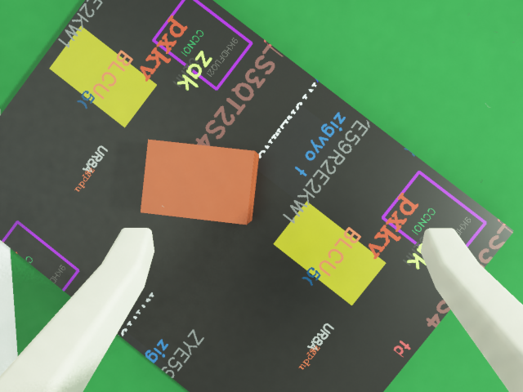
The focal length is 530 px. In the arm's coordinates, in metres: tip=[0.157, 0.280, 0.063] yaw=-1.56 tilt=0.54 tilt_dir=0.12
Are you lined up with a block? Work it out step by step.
Block: pixel (199, 182)
Going straight down, the gripper lands at: (290, 220)
Error right in the picture ~ -0.040 m
Error up in the picture ~ 0.018 m
Picture right, in the arm's axes = (cos(yaw), sin(yaw)) = (cos(-1.56), sin(-1.56)) = (0.011, -1.000)
Picture up, in the arm's axes = (-sin(yaw), cos(yaw)) = (1.000, 0.011)
Move = error right * picture right + error up * picture up = -0.040 * (0.011, -1.000) + 0.018 * (1.000, 0.011) = (0.018, 0.040) m
New position = tip + move = (0.157, 0.280) + (0.018, 0.040) = (0.175, 0.320) m
Length of the move = sqrt(0.018**2 + 0.040**2) = 0.044 m
Lined up (within 0.02 m)? 0.044 >= 0.02, so no
